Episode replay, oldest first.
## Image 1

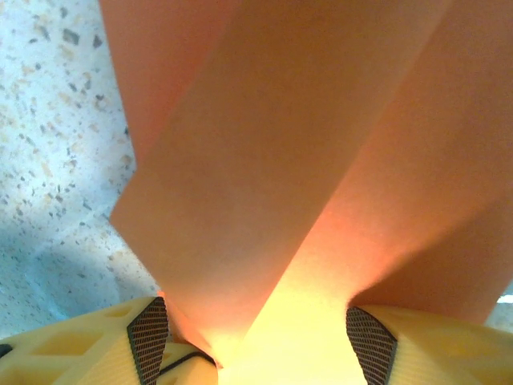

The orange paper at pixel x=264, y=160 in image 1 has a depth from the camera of 6.9 centimetres.
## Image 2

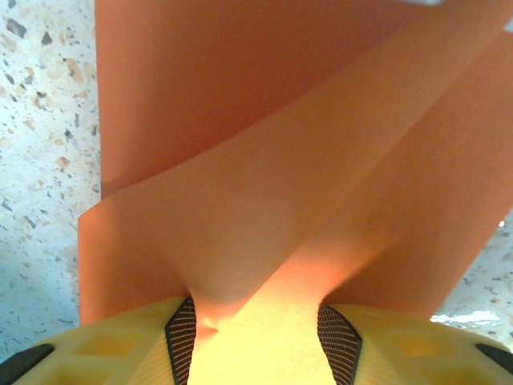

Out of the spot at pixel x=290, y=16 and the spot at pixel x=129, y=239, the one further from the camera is the spot at pixel x=129, y=239.
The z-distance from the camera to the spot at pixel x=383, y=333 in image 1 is 7.4 centimetres.
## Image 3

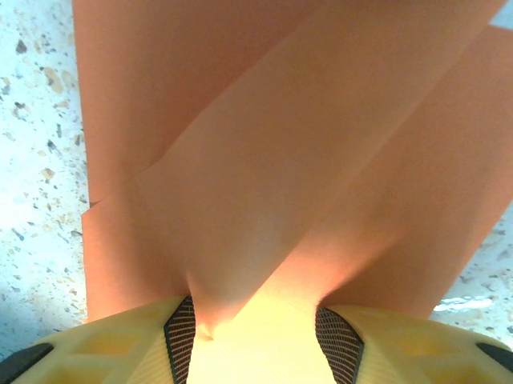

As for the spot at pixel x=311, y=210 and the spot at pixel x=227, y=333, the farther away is the spot at pixel x=227, y=333.
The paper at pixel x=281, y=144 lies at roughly 6.7 centimetres from the camera.
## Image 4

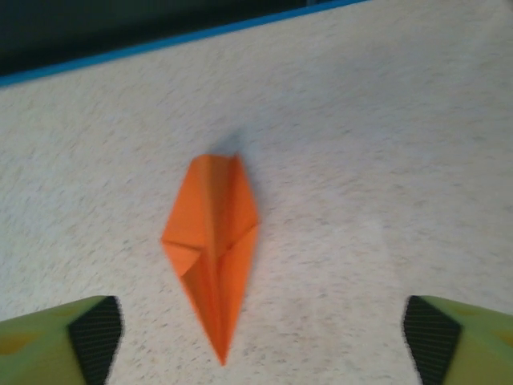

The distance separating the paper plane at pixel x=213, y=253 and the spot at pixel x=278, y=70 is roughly 24.2 centimetres.
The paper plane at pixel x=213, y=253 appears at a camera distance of 28.3 centimetres.
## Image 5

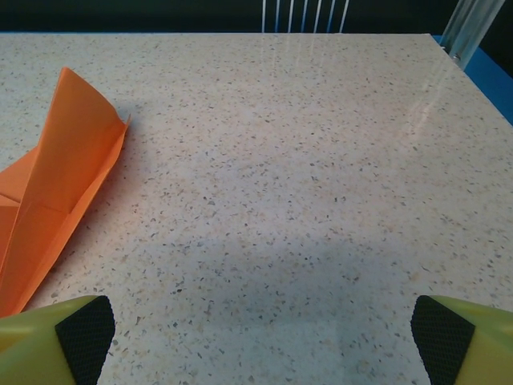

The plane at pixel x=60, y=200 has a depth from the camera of 20.9 centimetres.
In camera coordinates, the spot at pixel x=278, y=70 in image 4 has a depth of 38.9 centimetres.
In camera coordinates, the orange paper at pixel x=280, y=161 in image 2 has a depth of 7.0 centimetres.
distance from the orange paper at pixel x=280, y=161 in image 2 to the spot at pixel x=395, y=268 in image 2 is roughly 3.9 centimetres
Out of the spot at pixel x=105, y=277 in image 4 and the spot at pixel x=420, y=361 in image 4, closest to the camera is the spot at pixel x=420, y=361 in image 4.
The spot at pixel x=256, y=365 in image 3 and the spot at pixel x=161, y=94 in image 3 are 8.8 centimetres apart.
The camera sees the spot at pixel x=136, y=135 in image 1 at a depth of 8.1 centimetres.
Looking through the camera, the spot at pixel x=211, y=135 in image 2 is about 7.1 centimetres away.
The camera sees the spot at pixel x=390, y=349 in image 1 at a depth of 7.2 centimetres.
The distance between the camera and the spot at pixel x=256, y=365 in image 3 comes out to 10.3 centimetres.
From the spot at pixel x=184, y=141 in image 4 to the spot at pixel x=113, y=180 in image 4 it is 9.2 centimetres.
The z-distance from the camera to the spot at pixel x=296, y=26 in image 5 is 43.5 centimetres.
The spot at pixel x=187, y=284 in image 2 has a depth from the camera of 9.0 centimetres.
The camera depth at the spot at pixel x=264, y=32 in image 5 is 43.9 centimetres.
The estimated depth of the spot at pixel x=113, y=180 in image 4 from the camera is 35.9 centimetres.
